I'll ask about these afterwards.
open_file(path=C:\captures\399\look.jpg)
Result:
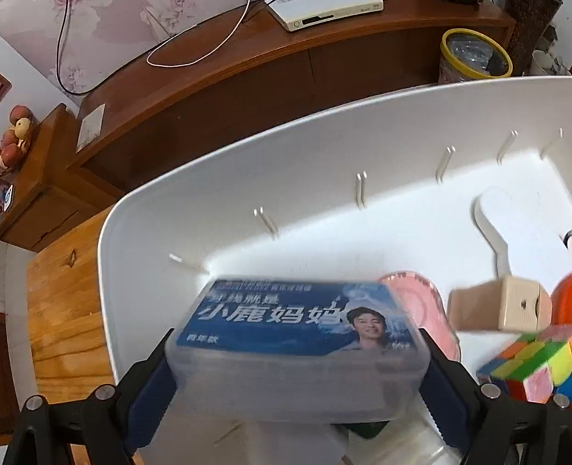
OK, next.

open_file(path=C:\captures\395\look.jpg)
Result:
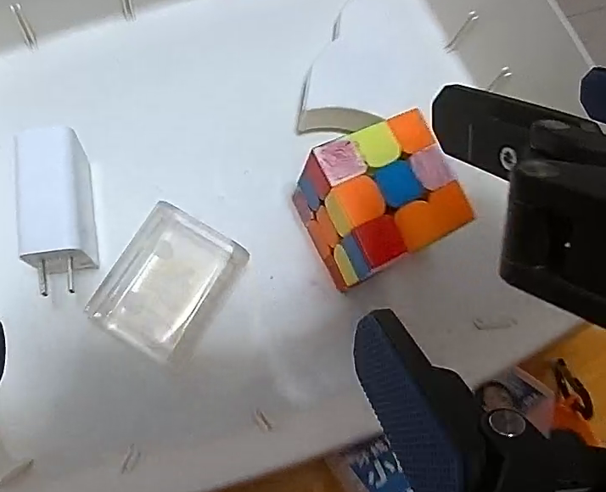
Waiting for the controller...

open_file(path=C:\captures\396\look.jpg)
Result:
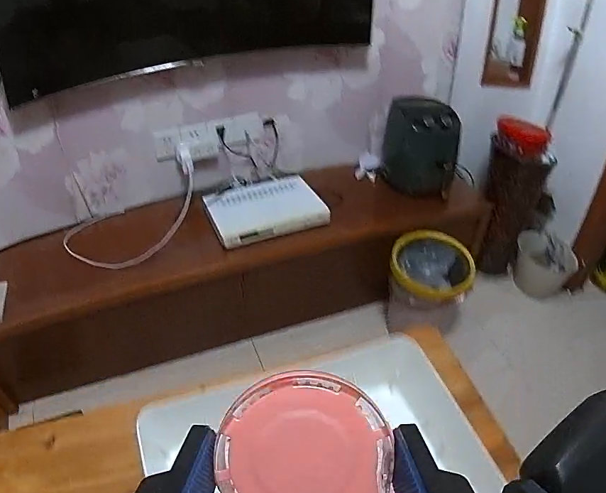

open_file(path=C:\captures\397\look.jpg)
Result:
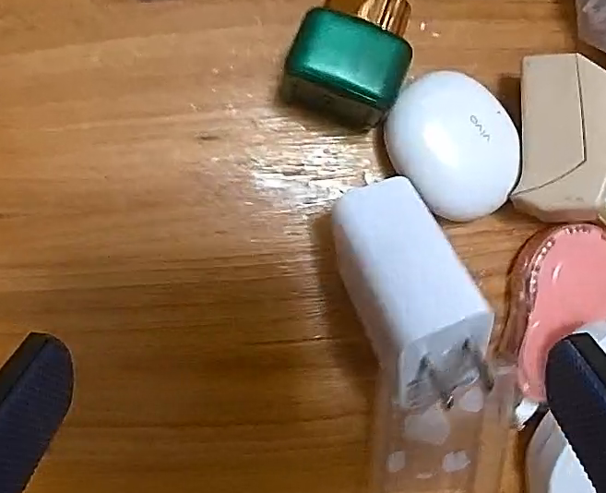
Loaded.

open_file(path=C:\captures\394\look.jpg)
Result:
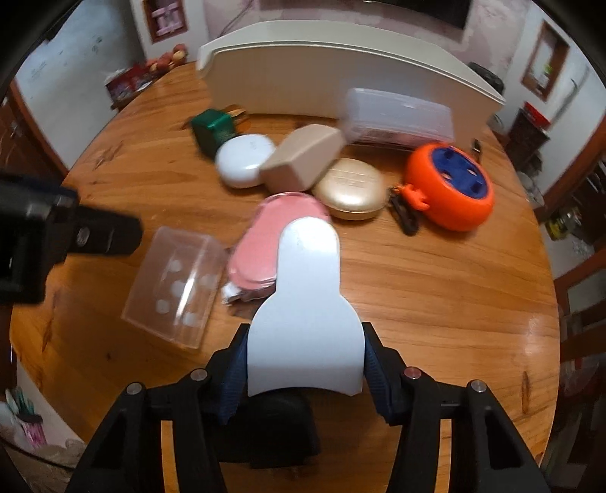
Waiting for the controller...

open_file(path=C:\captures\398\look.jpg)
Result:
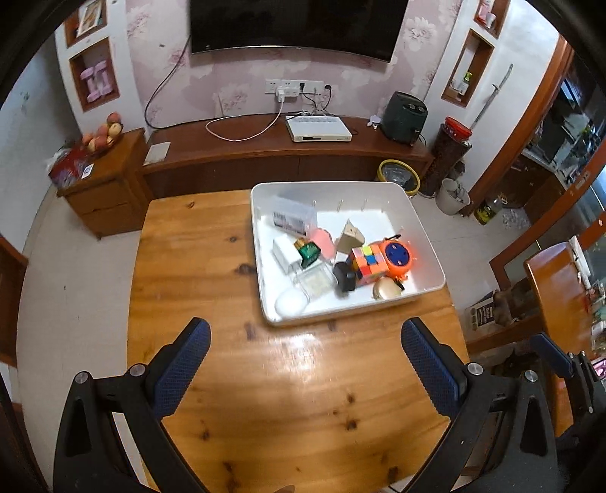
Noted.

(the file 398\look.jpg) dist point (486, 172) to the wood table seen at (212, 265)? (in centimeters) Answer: Approximately 178.1cm
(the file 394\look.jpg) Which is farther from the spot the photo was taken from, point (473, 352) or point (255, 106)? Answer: Point (255, 106)
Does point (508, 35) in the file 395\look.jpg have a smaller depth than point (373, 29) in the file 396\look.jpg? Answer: Yes
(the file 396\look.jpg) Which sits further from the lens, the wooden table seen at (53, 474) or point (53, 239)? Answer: Point (53, 239)
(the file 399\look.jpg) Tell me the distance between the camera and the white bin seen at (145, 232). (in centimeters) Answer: Approximately 12.6cm
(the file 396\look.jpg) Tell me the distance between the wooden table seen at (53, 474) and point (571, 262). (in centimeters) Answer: Approximately 175.7cm
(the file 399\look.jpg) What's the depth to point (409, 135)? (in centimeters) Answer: Approximately 12.4cm
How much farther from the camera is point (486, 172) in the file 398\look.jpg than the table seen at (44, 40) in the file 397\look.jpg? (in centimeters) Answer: 102.0cm
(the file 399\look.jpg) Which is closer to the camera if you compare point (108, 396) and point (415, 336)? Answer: Point (108, 396)
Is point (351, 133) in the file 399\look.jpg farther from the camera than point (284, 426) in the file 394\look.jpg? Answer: Yes
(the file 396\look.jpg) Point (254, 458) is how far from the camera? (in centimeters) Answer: Approximately 9.7cm
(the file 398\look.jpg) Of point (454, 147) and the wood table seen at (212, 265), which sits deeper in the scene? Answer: Point (454, 147)
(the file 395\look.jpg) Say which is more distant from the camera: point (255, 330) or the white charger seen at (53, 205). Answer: Point (255, 330)
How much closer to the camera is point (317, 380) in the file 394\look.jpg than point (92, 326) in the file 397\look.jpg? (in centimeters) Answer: 10.3cm
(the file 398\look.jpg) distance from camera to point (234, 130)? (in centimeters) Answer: Approximately 108.8cm
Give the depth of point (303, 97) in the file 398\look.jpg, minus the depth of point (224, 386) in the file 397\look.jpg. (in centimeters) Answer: 94.8cm
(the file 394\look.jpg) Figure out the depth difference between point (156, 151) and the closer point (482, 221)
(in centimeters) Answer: Approximately 5.4cm
